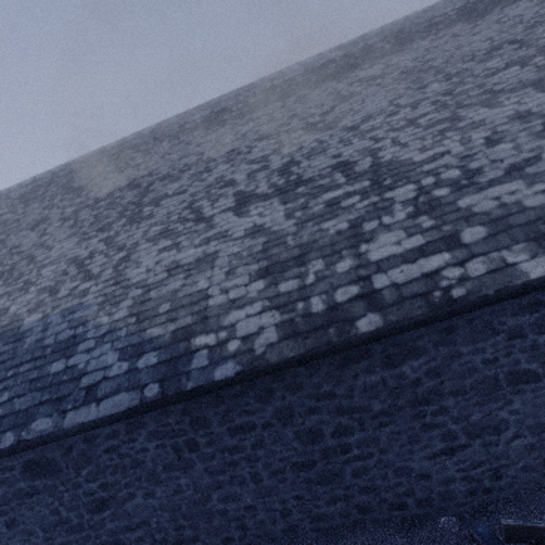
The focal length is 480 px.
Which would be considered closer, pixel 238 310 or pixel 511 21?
pixel 238 310

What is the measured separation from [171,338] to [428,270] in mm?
3901

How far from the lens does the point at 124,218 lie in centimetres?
1055

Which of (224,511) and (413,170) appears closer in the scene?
(224,511)

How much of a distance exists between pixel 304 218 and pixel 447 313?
3.15m

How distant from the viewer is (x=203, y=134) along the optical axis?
12.3 meters

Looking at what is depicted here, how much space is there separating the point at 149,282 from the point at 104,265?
1444 millimetres

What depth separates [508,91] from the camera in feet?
28.9

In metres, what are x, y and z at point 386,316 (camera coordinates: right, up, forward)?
(1.47, -0.58, 6.12)

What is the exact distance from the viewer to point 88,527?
7.00m

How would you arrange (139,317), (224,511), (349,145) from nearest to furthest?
(224,511)
(139,317)
(349,145)

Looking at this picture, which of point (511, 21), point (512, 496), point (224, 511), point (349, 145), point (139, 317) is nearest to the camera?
point (512, 496)

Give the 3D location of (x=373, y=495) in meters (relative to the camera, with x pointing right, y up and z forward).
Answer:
(1.37, -3.04, 6.28)

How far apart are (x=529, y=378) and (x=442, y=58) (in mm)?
7600

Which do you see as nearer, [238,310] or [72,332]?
[238,310]

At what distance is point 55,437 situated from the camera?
6853 mm

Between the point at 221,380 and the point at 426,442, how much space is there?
2.86 metres

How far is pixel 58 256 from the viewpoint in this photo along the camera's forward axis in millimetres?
10334

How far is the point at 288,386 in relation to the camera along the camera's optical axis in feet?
21.1

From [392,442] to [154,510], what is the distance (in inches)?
143

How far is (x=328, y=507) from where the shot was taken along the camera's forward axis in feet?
21.0

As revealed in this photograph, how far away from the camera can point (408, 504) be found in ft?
20.4

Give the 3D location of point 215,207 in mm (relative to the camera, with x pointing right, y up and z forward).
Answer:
(-1131, 1250, 9502)
